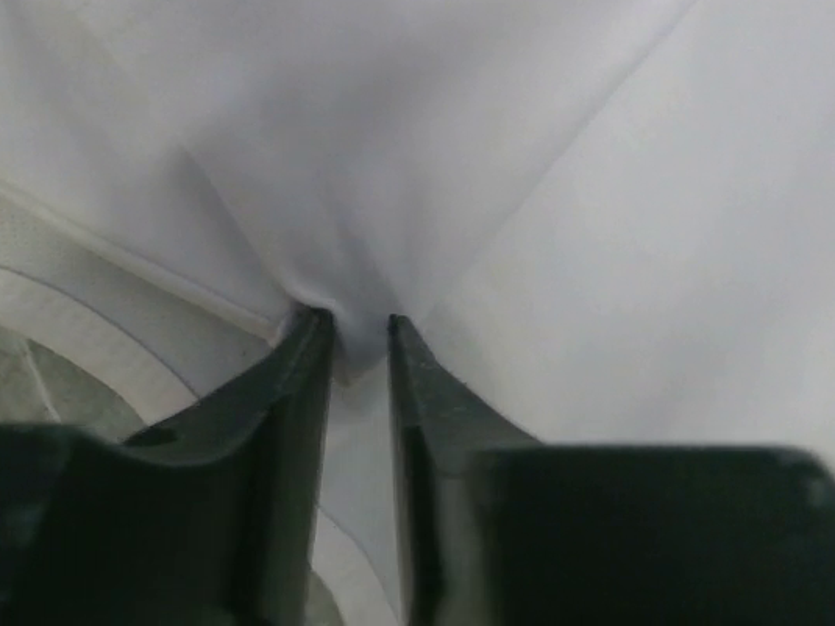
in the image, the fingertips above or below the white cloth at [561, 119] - Below
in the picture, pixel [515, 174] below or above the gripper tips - Above
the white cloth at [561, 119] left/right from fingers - Right 2.0 in
